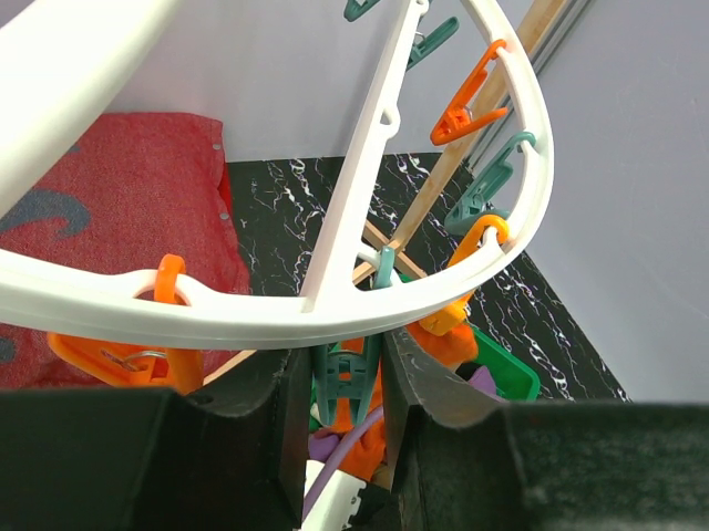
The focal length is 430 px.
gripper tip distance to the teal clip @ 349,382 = 2.2 cm
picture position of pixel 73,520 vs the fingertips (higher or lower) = lower
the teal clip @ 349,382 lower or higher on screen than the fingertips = lower
